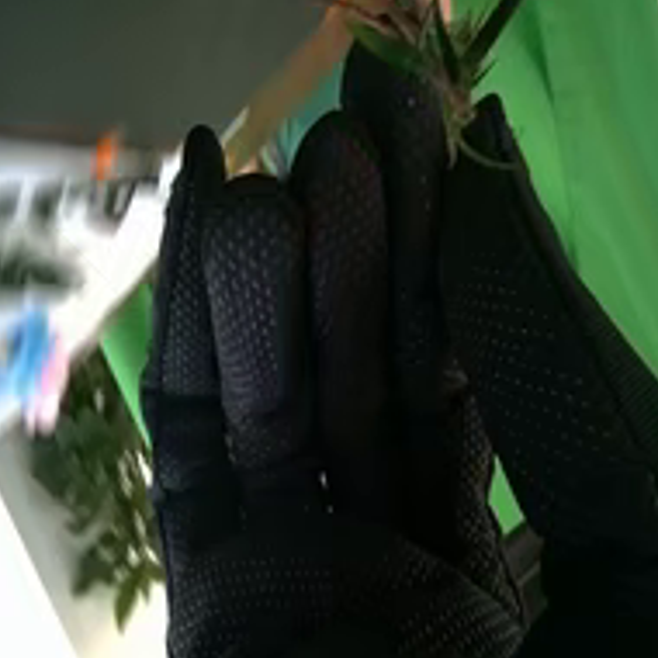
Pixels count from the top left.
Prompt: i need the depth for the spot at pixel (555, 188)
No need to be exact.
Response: 1.2 m.

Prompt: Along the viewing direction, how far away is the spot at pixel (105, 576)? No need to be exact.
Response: 2.8 m.

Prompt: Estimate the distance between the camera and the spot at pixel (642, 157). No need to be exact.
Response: 1.2 m.

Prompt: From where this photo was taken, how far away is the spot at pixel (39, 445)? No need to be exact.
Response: 2.7 m.

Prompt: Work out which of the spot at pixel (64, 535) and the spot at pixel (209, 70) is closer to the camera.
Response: The spot at pixel (209, 70).

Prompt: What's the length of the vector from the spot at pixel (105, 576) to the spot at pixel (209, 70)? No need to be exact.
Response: 3.2 m.

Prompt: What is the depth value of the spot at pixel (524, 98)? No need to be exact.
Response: 1.2 m.

